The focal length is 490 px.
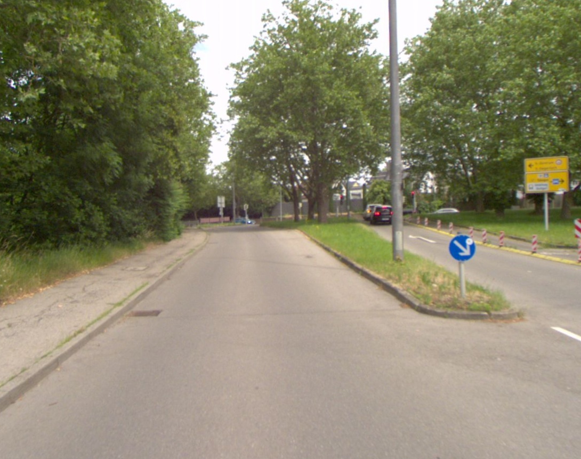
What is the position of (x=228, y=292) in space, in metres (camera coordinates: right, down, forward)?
(-1.38, 1.34, 10.20)

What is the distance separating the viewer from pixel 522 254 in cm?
1875

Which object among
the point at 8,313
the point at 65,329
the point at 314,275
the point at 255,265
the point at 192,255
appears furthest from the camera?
the point at 192,255

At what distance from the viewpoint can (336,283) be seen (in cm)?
1120

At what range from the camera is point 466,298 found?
804 centimetres

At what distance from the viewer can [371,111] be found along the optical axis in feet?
135

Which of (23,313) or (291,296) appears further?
(291,296)

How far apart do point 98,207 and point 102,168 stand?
161 cm

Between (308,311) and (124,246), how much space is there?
33.9ft

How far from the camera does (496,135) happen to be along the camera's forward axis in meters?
36.9

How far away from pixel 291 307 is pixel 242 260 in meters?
8.10

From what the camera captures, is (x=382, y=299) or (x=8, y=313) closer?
(x=8, y=313)

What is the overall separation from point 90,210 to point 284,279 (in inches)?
230

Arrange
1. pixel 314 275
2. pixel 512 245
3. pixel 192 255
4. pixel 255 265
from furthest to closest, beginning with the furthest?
pixel 512 245, pixel 192 255, pixel 255 265, pixel 314 275

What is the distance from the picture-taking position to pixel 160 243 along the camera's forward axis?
69.5ft

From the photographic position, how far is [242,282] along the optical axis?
11.4m

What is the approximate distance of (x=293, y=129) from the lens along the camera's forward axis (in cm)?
3367

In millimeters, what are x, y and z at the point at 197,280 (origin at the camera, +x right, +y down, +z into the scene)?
(-2394, 1271, 11865)

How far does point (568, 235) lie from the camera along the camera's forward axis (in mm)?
24742

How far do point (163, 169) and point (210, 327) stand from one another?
1297 centimetres

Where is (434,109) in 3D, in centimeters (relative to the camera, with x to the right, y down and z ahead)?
(1205, -1044, 4354)

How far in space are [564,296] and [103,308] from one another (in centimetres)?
880

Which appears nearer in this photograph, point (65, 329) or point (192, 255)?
point (65, 329)
